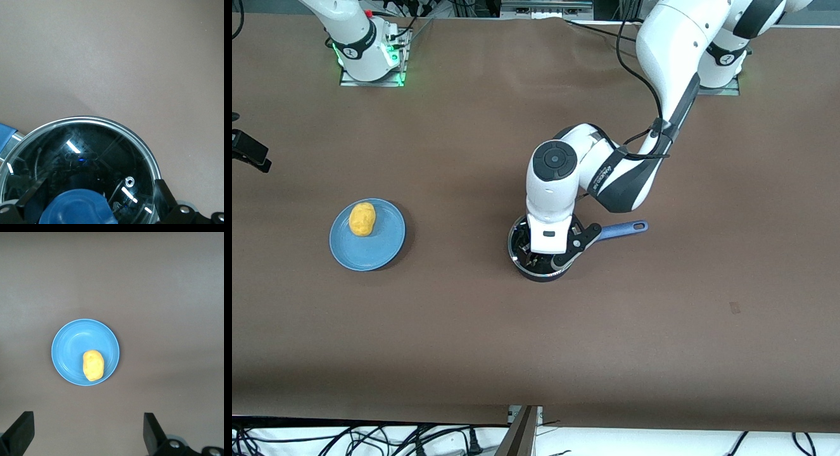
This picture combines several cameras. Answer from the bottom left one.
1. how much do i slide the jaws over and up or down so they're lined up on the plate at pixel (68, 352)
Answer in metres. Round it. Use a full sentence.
To face the plate at pixel (68, 352) head-on, the hand should translate 0.09 metres left and 0.00 metres up.
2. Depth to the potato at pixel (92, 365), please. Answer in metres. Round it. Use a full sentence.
In camera coordinates, the potato at pixel (92, 365) has a depth of 0.52 metres.
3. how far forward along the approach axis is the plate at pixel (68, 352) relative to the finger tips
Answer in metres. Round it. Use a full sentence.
In the pointing direction, the distance still to close between the jaws and the plate at pixel (68, 352) is 0.40 metres.
